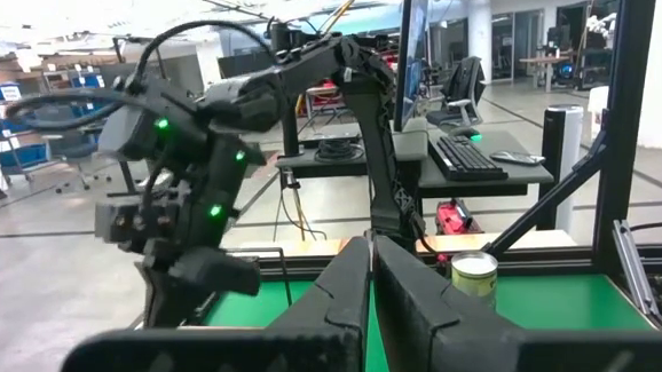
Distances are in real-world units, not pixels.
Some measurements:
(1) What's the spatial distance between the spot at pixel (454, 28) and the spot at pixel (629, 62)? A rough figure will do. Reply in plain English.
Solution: The estimated distance from the spot at pixel (629, 62) to the spot at pixel (454, 28) is 453 centimetres.
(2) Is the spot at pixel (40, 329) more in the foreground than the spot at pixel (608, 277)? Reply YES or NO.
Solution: NO
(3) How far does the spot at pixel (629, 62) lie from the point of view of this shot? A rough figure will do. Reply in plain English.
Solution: The depth of the spot at pixel (629, 62) is 55 centimetres.
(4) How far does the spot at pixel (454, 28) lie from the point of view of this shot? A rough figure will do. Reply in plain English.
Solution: The scene depth at the spot at pixel (454, 28) is 457 centimetres.
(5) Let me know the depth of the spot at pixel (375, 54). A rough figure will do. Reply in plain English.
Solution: The range from the camera to the spot at pixel (375, 54) is 54 centimetres.
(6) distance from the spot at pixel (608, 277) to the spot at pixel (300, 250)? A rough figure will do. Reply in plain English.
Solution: Straight-line distance, the spot at pixel (608, 277) to the spot at pixel (300, 250): 60 centimetres.
